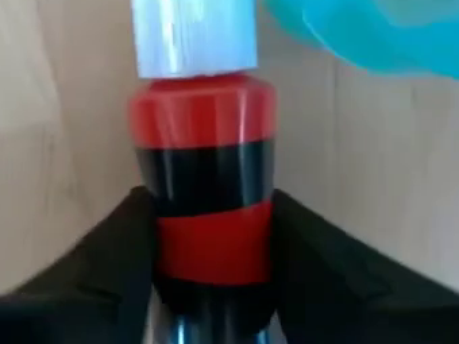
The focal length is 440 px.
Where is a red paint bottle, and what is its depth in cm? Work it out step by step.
Location: (204, 107)
Endpoints: (143, 174), (271, 167)
Apparent size = sqrt((271 - 143)**2 + (174 - 167)**2) = 128 px
Real size ~ 2.7 cm
Distance from the camera = focal length * real size / apparent size = 440 * 2.7 / 128 = 9.3 cm
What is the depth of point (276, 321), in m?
0.09
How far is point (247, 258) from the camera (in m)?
0.09
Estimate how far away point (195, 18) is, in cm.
8.6
